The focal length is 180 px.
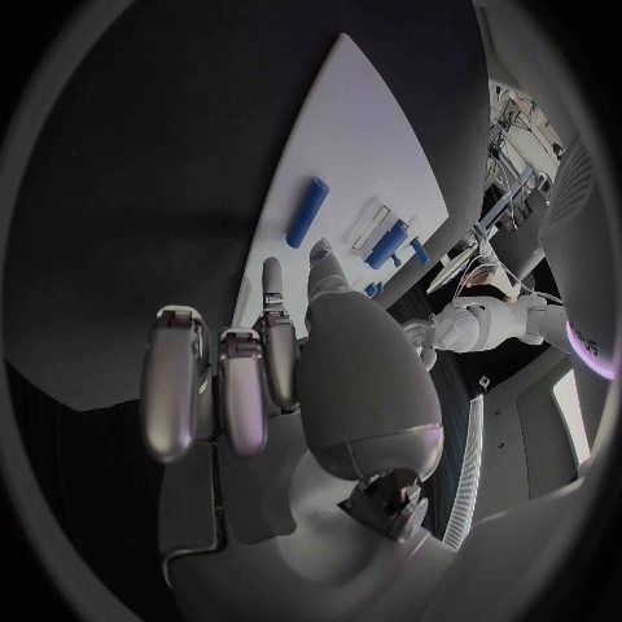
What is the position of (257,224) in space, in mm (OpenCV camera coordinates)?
(-41, -57, 136)

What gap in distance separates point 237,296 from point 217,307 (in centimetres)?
2.8

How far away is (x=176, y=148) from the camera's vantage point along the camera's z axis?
2.55 inches

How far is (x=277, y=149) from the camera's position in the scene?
0.317 feet

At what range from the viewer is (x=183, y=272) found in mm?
131

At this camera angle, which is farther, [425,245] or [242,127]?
[425,245]

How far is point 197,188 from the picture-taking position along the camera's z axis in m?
0.090

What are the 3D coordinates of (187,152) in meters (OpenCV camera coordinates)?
(-0.067, -0.071, 0.070)

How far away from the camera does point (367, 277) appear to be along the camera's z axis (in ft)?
1.083

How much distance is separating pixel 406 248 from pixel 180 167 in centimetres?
35.6

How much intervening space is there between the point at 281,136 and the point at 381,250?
0.169 metres

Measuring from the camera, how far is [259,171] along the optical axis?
103mm

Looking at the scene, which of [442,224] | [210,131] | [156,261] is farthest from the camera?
[442,224]

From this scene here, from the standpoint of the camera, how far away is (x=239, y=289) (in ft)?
0.617

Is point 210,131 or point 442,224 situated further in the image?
point 442,224

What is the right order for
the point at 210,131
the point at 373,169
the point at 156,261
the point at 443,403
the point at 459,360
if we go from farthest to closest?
the point at 459,360, the point at 443,403, the point at 373,169, the point at 156,261, the point at 210,131

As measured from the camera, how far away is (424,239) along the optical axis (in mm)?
323

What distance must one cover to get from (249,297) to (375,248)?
0.550ft

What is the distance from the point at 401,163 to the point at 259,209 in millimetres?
148

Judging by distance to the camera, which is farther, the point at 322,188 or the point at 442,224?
the point at 442,224

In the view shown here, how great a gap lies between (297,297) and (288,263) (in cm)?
7.5

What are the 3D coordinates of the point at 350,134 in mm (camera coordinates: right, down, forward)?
(33, -104, 102)

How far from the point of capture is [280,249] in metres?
0.165
